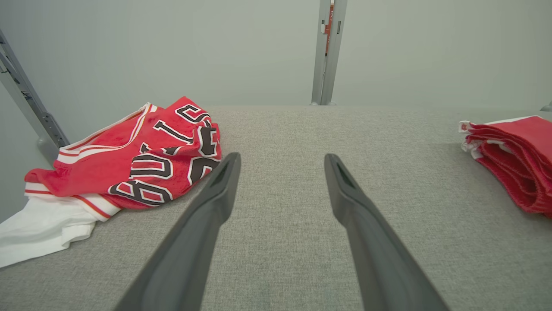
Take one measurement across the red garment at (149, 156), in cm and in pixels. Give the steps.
Physical size ≈ 18.2 cm
Edges: (65, 200), (214, 123)
Size in pixels = √((214 − 65)² + (200 − 123)²) = 168 px
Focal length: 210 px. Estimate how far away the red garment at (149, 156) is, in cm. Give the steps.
Depth = focal length × physical size ÷ size in pixels = 210 × 18.2 ÷ 168 = 22.8 cm
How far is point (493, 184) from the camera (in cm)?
23.8
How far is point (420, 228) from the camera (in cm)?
19.6
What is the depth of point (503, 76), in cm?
73.0
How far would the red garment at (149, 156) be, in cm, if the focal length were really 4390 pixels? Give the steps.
Depth = focal length × physical size ÷ size in pixels = 4390 × 18.2 ÷ 168 = 475.6 cm
